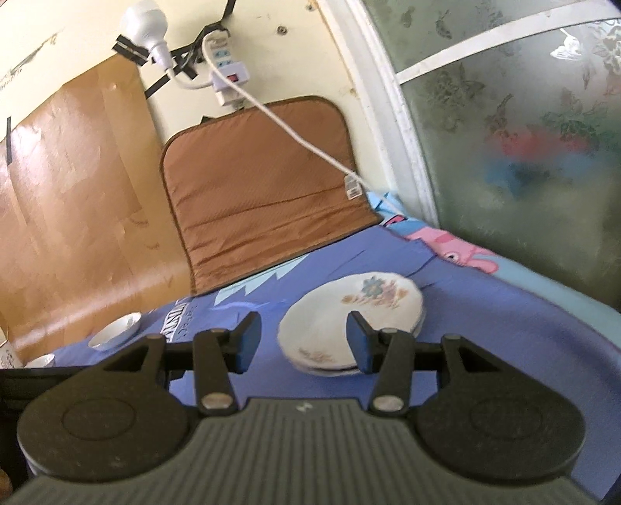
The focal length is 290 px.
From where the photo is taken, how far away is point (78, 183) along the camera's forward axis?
0.46 m

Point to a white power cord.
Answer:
[303, 144]

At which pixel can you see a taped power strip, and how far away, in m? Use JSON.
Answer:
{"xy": [227, 74], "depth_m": 0.426}

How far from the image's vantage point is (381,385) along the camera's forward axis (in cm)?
6.2

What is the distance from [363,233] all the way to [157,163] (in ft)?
1.34

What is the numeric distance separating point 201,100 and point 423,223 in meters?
0.46

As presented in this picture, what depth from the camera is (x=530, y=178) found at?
0.29 m

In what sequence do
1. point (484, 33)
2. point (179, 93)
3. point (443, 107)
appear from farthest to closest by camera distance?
point (179, 93) → point (443, 107) → point (484, 33)

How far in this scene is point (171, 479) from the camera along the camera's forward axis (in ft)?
0.10

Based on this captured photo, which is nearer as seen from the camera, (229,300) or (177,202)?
(229,300)

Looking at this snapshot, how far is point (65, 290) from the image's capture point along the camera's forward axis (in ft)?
1.68

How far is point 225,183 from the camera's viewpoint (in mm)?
519

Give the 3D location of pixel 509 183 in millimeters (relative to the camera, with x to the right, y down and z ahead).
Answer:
(308, -97, 340)

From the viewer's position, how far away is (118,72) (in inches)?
16.72

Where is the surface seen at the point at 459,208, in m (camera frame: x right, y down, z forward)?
(0.304, -0.078, 0.496)

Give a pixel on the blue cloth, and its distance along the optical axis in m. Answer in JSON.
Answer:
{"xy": [505, 311], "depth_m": 0.168}

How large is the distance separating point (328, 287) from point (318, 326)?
0.04m

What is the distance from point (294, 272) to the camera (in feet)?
1.36

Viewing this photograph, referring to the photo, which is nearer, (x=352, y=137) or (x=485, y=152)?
(x=485, y=152)

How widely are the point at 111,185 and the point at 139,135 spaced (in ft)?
0.38
